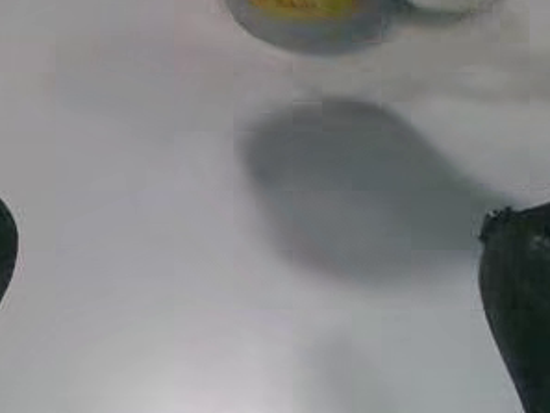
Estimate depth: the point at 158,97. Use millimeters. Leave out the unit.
323
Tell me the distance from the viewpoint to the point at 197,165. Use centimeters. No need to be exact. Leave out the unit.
29
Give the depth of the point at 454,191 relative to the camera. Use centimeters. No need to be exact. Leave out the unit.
28
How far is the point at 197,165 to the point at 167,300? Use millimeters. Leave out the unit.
66
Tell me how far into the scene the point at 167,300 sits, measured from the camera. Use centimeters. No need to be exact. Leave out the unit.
25
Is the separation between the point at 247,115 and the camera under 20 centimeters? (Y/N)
N
